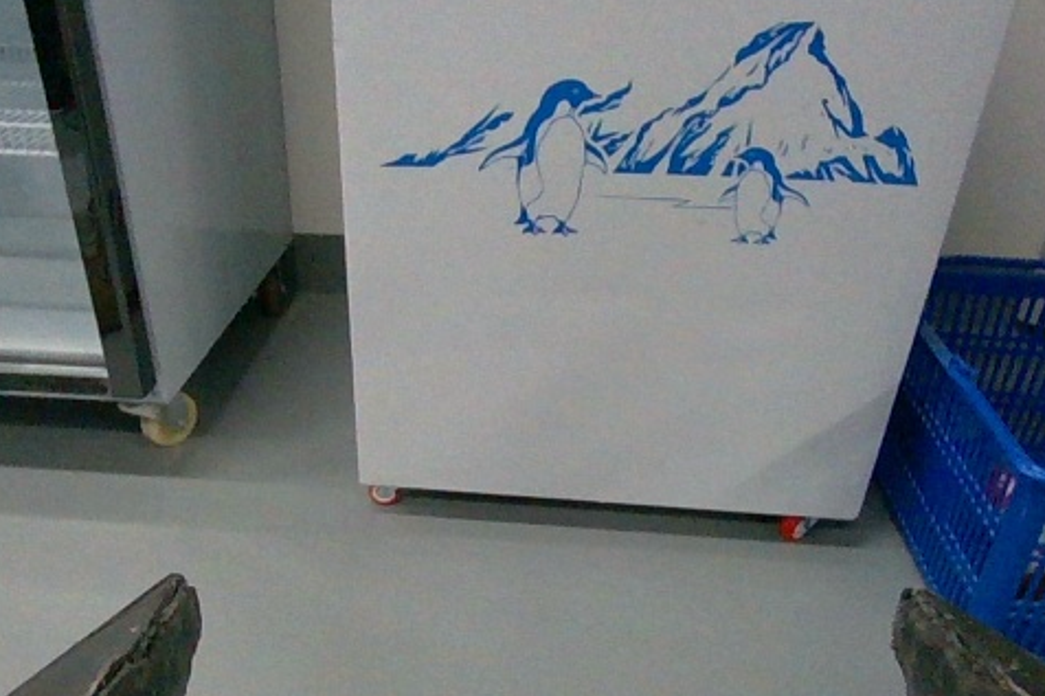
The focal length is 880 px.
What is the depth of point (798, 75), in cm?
65.8
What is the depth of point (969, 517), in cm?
75.8
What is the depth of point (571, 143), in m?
0.70
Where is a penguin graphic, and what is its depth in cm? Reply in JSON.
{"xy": [758, 196], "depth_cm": 70.4}
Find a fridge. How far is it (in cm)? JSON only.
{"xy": [659, 126], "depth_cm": 68.8}
